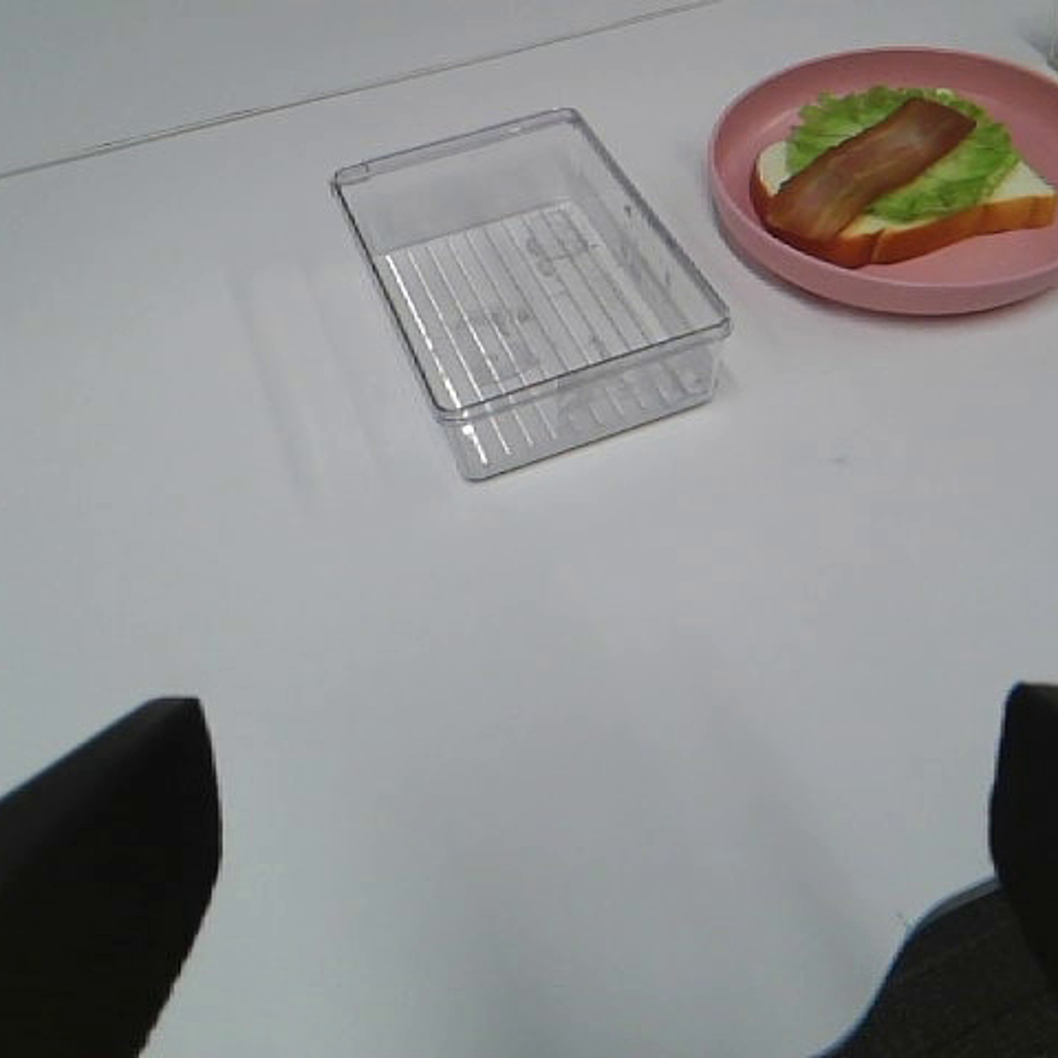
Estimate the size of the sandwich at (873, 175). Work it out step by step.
Actual span ≈ 13.4 cm
Edge pixels: (752, 197), (1016, 151)
Apparent span = √((1016 − 752)² + (197 − 151)²) = 268 px
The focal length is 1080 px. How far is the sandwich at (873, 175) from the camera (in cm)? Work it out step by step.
Depth = focal length × actual span ÷ apparent span = 1080 × 13.4 ÷ 268 = 54.0 cm
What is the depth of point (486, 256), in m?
0.573
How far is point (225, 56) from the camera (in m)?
0.721
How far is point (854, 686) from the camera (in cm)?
40.0
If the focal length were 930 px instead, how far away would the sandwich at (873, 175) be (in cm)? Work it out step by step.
Depth = focal length × actual span ÷ apparent span = 930 × 13.4 ÷ 268 = 46.5 cm
